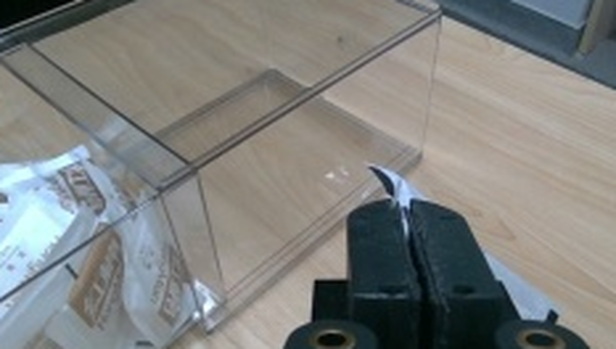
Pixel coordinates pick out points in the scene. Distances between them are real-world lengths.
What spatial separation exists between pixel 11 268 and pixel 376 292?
0.763ft

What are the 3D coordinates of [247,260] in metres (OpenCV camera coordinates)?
(-0.030, 0.044, 0.294)

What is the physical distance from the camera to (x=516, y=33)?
1602mm

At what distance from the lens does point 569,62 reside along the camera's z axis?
60.48 inches

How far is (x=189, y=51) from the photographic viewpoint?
16.08 inches

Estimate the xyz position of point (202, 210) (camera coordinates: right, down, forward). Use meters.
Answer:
(-0.044, 0.016, 0.248)

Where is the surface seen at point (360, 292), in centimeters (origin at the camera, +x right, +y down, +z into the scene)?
(0.7, 1.6, 7.7)

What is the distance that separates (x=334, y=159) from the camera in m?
0.307

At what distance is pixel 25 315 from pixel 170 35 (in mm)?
218

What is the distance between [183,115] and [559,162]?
270 mm

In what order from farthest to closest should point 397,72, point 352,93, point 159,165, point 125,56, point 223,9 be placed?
point 223,9, point 125,56, point 397,72, point 352,93, point 159,165

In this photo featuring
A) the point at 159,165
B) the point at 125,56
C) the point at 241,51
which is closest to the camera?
the point at 159,165

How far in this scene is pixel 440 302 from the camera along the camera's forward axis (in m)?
0.075

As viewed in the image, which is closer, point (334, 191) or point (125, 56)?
point (334, 191)

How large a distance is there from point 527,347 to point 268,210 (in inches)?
8.85

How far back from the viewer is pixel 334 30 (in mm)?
390

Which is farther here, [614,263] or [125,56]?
[125,56]

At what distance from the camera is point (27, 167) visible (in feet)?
1.045

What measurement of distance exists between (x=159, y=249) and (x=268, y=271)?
0.060 metres

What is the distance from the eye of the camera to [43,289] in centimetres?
23.7

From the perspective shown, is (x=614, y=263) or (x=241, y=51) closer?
(x=614, y=263)

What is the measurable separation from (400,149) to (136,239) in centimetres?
16.8

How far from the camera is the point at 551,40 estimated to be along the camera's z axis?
1.581 metres
